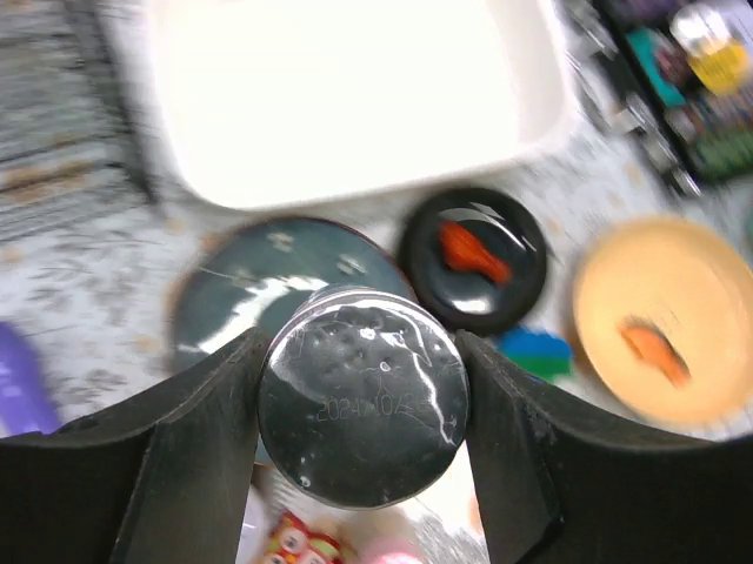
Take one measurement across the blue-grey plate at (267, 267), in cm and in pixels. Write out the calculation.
Actual size ≈ 18.5 cm
Opposite edges: (173, 311), (379, 247)
Size in the image = √((379 − 173)² + (311 − 247)²) = 216 px
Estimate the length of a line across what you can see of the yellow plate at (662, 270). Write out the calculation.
Actual size ≈ 19.7 cm
Opposite edges: (663, 219), (663, 421)
Size in the image = 421 − 219 = 202 px
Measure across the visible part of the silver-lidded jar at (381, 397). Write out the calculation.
Actual size ≈ 5.6 cm
Opposite edges: (259, 397), (467, 397)
Size in the image = 467 − 259 = 208 px
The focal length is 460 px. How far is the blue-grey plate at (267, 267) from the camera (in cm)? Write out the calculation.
Depth = focal length × actual size ÷ size in the image = 460 × 18.5 ÷ 216 = 39.4 cm
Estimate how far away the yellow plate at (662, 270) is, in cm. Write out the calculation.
Depth = focal length × actual size ÷ size in the image = 460 × 19.7 ÷ 202 = 44.9 cm
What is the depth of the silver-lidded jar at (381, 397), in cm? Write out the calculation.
Depth = focal length × actual size ÷ size in the image = 460 × 5.6 ÷ 208 = 12.4 cm
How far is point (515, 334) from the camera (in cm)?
40.4
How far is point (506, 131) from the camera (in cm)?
47.2
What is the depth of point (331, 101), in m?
0.46
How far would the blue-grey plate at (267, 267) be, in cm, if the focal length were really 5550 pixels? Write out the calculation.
Depth = focal length × actual size ÷ size in the image = 5550 × 18.5 ÷ 216 = 475.3 cm
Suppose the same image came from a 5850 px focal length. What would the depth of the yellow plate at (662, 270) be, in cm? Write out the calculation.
Depth = focal length × actual size ÷ size in the image = 5850 × 19.7 ÷ 202 = 570.5 cm
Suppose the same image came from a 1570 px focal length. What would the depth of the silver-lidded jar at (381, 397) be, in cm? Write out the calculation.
Depth = focal length × actual size ÷ size in the image = 1570 × 5.6 ÷ 208 = 42.3 cm
